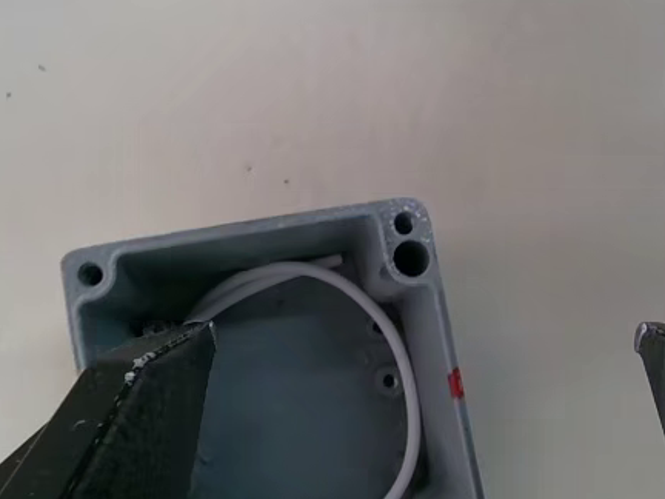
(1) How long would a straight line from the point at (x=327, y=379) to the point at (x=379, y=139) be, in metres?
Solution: I get 0.068 m.
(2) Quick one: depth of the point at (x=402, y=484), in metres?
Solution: 0.135 m.
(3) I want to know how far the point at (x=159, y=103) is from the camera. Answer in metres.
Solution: The camera is 0.167 m from the point at (x=159, y=103).
